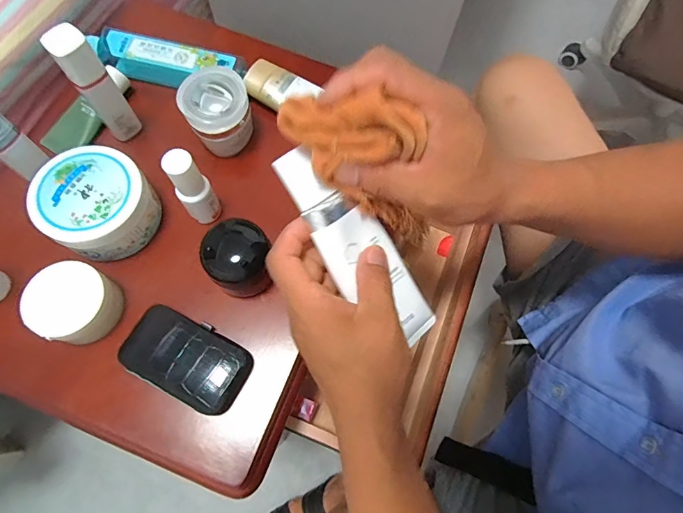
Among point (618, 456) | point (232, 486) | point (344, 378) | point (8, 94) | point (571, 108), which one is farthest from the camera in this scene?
point (571, 108)

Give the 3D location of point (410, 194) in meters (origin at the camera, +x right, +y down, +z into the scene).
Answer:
(0.043, -0.039, 0.256)

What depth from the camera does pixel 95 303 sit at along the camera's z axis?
35.2 cm

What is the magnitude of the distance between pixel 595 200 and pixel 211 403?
1.102ft

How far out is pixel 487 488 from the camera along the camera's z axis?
426mm

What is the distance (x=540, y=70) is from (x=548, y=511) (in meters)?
0.47

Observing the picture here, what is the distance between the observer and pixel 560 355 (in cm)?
35.1

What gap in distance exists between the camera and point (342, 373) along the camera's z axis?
251mm

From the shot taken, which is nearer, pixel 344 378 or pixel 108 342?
pixel 344 378

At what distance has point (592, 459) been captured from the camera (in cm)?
29.1

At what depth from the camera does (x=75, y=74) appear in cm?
35.7

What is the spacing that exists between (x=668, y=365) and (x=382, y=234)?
217mm

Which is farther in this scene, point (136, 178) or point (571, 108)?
point (571, 108)

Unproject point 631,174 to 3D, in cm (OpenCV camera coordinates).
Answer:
(20.9, -5.9, 29.6)

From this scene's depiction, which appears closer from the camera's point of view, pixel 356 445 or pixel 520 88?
pixel 356 445

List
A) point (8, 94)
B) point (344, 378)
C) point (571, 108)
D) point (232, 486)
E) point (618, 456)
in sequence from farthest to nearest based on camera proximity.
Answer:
point (571, 108) > point (8, 94) > point (232, 486) > point (618, 456) > point (344, 378)

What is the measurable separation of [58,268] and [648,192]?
1.540ft

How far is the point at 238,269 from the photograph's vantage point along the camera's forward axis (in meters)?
0.37

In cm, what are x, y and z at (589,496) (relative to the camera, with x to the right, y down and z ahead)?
(17.0, 16.4, 28.1)

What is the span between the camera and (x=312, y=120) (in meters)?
0.25

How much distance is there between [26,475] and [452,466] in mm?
770

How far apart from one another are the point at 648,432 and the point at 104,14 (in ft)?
2.38

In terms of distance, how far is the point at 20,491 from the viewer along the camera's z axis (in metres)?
0.74
